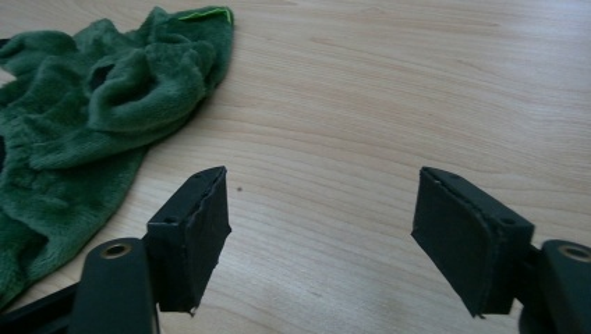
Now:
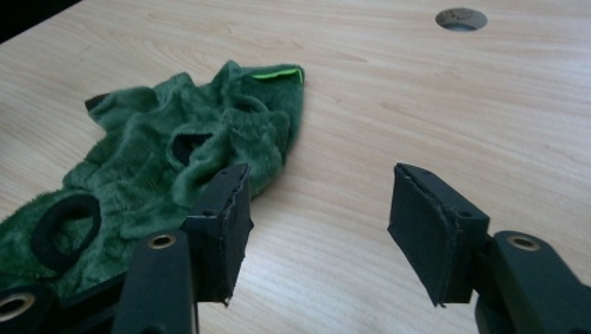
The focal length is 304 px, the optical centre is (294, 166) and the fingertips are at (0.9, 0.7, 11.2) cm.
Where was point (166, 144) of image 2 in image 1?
[84, 82]
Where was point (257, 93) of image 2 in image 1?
[183, 33]
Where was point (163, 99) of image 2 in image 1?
[83, 46]
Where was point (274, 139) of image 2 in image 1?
[194, 60]
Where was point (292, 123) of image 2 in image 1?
[218, 55]
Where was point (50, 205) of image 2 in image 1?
out of view
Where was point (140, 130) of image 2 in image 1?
[53, 69]
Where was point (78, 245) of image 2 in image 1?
out of view
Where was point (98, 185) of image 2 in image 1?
[2, 123]
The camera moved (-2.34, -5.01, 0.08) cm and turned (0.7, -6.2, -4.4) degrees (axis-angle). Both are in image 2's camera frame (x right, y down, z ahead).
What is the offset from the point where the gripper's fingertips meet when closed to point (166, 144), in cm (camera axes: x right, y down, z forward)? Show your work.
In image 1: (84, 82)
Lens distortion: small
With the camera's turn undone = (84, 82) rotated by (-0.7, 6.2, 4.4) degrees = (136, 78)
Parallax in y = 78 − 144 = -66 px
Pixels from centre = 78 − 166 = -88 px
Depth = (focal length × move down − pixels from centre × move ahead) ÷ parallax = (304 × (-5.01) − (-88) × 0.08) ÷ (-66) = (-1523.04 − (-7.04)) ÷ (-66) = -1516 ÷ (-66) = 23.0 cm
Right of the camera = (x − centre x) × depth ÷ focal length = (166 − 294) × 23.0 ÷ 304 = -9.7 cm
Down from the camera = (y − centre y) × depth ÷ focal length = (144 − 166) × 23.0 ÷ 304 = -1.7 cm
Offset = (right, down, depth) − fingertips = (-9.7, -1.7, 23.0) − (0.9, 0.7, 11.2) = (-10.6, -2.4, 11.8) cm
Would the fingertips close on that exact spot? no
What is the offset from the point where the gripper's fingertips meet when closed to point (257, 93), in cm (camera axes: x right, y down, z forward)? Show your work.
In image 1: (183, 33)
Lens distortion: small
With the camera's turn undone = (183, 33) rotated by (-0.7, 6.2, 4.4) degrees = (229, 35)
Parallax in y = 35 − 93 = -58 px
Pixels from centre = 35 − 166 = -131 px
Depth = (focal length × move down − pixels from centre × move ahead) ÷ parallax = (304 × (-5.01) − (-131) × 0.08) ÷ (-58) = (-1523.04 − (-10.48)) ÷ (-58) = -1512.56 ÷ (-58) = 26.1 cm
Right of the camera = (x − centre x) × depth ÷ focal length = (257 − 294) × 26.1 ÷ 304 = -3.2 cm
Down from the camera = (y − centre y) × depth ÷ focal length = (93 − 166) × 26.1 ÷ 304 = -6.3 cm
Offset = (right, down, depth) − fingertips = (-3.2, -6.3, 26.1) − (0.9, 0.7, 11.2) = (-4.1, -7.0, 14.9) cm
Would the fingertips close on that exact spot? no
